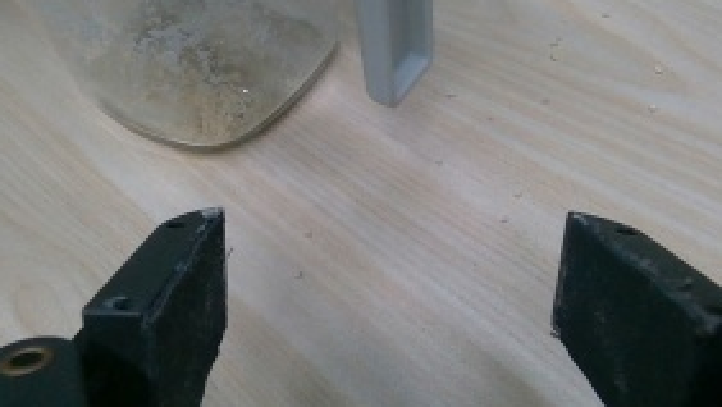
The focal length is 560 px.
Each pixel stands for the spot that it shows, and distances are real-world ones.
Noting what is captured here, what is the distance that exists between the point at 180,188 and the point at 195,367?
0.08 meters

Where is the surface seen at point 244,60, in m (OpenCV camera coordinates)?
(-0.030, -0.037, 0.142)

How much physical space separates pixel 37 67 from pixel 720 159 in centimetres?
21.1

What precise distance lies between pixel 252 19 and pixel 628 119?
0.11m

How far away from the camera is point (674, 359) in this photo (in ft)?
0.22

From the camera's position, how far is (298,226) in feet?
0.47

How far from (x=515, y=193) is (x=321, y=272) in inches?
2.16

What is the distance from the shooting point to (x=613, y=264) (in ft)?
0.26

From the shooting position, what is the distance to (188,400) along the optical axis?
75 millimetres

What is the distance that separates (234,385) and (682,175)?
12.5 cm

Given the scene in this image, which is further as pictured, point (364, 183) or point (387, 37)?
point (364, 183)

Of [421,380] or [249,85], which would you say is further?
[249,85]

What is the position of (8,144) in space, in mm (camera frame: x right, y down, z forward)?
(-107, -18, 163)

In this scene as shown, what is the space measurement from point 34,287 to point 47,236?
0.01 metres

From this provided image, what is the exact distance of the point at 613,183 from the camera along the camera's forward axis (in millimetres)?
148

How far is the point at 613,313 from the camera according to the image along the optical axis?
8.1cm

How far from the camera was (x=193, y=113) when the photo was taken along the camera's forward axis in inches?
5.77

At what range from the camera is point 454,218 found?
143 mm

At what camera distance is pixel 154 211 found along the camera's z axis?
147 mm

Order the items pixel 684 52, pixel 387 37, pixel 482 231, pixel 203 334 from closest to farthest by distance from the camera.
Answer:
pixel 203 334 < pixel 387 37 < pixel 482 231 < pixel 684 52

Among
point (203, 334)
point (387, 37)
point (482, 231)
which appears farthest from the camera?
point (482, 231)

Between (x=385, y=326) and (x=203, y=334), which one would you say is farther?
(x=385, y=326)

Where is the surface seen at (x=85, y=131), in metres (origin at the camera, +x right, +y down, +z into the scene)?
(-0.084, -0.022, 0.165)
